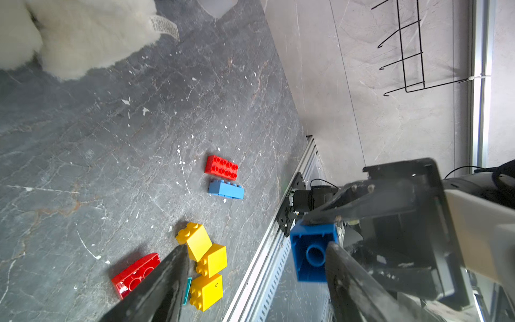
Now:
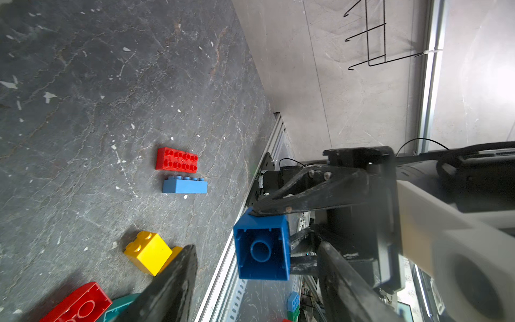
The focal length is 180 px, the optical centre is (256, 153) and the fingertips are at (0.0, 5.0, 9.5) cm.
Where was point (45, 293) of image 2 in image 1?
[124, 254]
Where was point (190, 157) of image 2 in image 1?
[231, 166]
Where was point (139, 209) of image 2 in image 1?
[190, 203]
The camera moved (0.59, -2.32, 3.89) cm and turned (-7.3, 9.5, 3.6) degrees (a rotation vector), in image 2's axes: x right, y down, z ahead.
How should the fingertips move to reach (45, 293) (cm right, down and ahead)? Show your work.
Same point in image 1: (124, 254)
Lens distortion: small
Corrected for the turn = (124, 254) rotated by (7.3, -9.5, -3.6) degrees = (90, 247)
Parallax in y = 247 − 293 = -46 px
Pixels from centre = 247 − 153 = 94 px
Depth = (focal length × move down − pixels from centre × move ahead) ÷ parallax = (180 × (-2.32) − 94 × 3.89) ÷ (-46) = (-417.6 − 365.66) ÷ (-46) = -783.26 ÷ (-46) = 17.0 cm
Right of the camera ≈ -19.9 cm
Down from the camera ≈ 12.4 cm
Offset = (right, down, depth) − fingertips = (-19.9, 12.4, 17.0) − (0.0, 5.0, 9.5) = (-19.9, 7.4, 7.5) cm
Between the fingers? no
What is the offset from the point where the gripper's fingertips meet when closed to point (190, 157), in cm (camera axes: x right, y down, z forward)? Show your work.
Same point in image 1: (231, 166)
Lens distortion: small, but non-square pixels can throw off triangulation
Depth by eye ≈ 30.5 cm
Right of the camera = (x − centre x) × depth ÷ focal length = (190 − 256) × 30.5 ÷ 180 = -11.2 cm
Down from the camera = (y − centre y) × depth ÷ focal length = (157 − 153) × 30.5 ÷ 180 = 0.7 cm
Offset = (right, down, depth) − fingertips = (-11.2, 0.7, 30.5) − (0.0, 5.0, 9.5) = (-11.2, -4.3, 21.0) cm
Between the fingers? no
